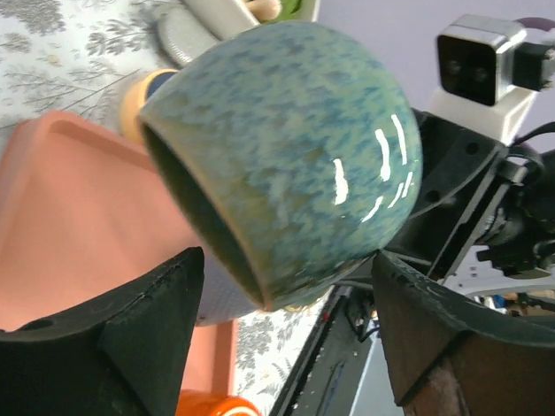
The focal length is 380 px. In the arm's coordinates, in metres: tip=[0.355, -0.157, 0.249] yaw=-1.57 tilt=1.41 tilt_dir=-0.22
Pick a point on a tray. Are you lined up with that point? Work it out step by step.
Tray: at (80, 225)
Spot straight below the gripper: (32, 312)
Offset right in the image ≈ 0.012 m
Offset up in the image ≈ 0.070 m
Image right, in the arm's axes = (cos(yaw), sin(yaw)) = (cos(-1.57), sin(-1.57)) = (0.001, -1.000)
Image up, in the arm's axes = (-sin(yaw), cos(yaw)) = (1.000, 0.001)
Move = offset right × image right + offset up × image up = 0.012 × (0.001, -1.000) + 0.070 × (1.000, 0.001) = (0.070, -0.012) m
Target = tip + move = (0.355, -0.157) + (0.070, -0.012) = (0.425, -0.169) m
Distance to move = √(0.070² + (-0.012)²) = 0.071 m
Lined up (within 0.02 m)? 0.071 ≥ 0.02, so no
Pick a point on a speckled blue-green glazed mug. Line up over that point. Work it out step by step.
Speckled blue-green glazed mug: at (281, 132)
Spot straight below the gripper: (32, 312)
Offset right in the image ≈ -0.045 m (as if seen from straight overhead; perspective puts the point's pixel right of the landing spot)
Offset up in the image ≈ 0.018 m
Image right, in the arm's axes = (cos(yaw), sin(yaw)) = (cos(-1.57), sin(-1.57)) = (0.001, -1.000)
Image up, in the arm's axes = (-sin(yaw), cos(yaw)) = (1.000, 0.001)
Move = offset right × image right + offset up × image up = -0.045 × (0.001, -1.000) + 0.018 × (1.000, 0.001) = (0.018, 0.045) m
Target = tip + move = (0.355, -0.157) + (0.018, 0.045) = (0.373, -0.112) m
Distance to move = √(0.018² + 0.045²) = 0.048 m
Lined up to begin with (within 0.02 m)? 0.048 ≥ 0.02, so no
